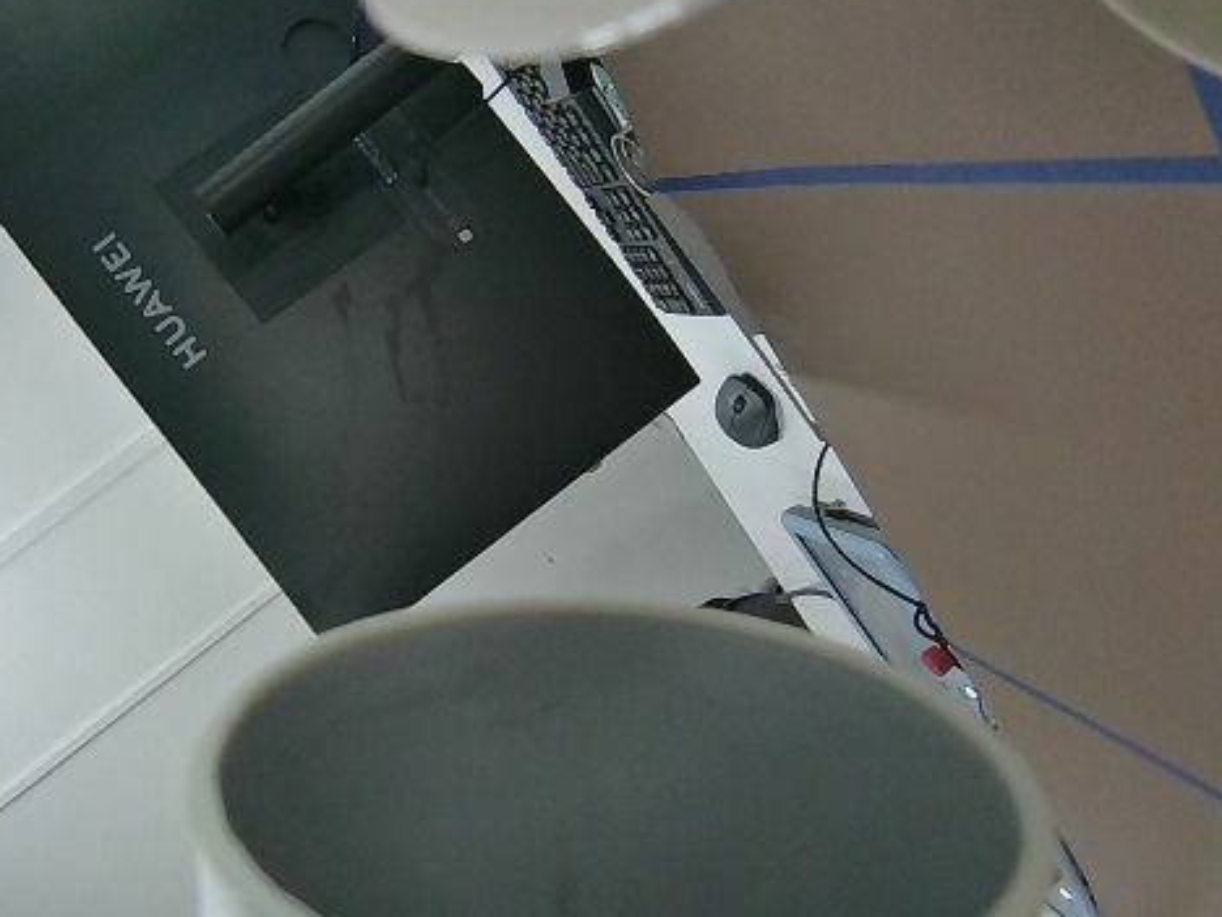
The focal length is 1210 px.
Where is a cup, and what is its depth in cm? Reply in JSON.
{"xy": [562, 871], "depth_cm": 15.4}
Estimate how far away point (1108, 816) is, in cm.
82.6
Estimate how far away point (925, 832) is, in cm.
13.3
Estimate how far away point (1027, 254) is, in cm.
47.8
